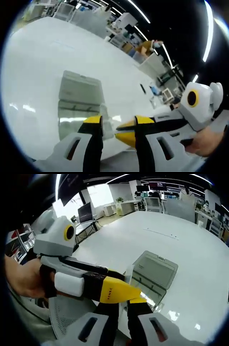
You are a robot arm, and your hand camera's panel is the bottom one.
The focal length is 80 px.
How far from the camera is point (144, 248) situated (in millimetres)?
398

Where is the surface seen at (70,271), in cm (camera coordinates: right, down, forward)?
(-4.9, 1.0, 6.1)

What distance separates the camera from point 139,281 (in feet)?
0.915

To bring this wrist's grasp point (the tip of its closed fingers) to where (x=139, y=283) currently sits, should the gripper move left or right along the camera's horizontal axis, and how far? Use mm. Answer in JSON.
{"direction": "right", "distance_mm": 62}

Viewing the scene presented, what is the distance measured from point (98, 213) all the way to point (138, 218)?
430.9 cm

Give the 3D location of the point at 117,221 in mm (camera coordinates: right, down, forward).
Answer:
(-33, -488, 828)

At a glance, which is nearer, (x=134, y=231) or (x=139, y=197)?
(x=134, y=231)

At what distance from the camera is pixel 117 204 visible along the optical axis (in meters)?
3.163

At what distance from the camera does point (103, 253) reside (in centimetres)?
45.6

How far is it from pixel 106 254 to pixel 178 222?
0.804m

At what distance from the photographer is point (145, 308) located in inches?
2.44

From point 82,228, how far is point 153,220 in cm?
75.3

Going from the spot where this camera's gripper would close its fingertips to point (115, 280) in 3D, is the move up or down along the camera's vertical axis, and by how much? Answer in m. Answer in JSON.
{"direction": "up", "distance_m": 0.036}

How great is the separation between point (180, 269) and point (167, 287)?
133 millimetres

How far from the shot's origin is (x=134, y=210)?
3689 millimetres

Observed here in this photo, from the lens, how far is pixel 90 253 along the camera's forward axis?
495 millimetres

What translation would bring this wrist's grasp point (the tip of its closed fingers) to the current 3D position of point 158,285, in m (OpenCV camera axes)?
(0.111, 0.024, 0.081)

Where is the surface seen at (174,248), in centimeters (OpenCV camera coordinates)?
(30.4, -7.4, 34.3)

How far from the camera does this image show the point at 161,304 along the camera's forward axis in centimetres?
16.7

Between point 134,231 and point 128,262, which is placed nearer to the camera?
point 128,262

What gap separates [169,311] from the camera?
17.1cm

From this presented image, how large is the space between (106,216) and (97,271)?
5.000 metres

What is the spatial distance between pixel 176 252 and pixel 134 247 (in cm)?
24.5

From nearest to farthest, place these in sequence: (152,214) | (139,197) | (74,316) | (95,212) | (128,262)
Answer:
(74,316) < (128,262) < (152,214) < (139,197) < (95,212)

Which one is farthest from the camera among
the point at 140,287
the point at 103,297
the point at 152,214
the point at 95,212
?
the point at 95,212

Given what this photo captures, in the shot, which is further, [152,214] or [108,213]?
[108,213]

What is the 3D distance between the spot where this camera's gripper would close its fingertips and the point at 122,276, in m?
0.030
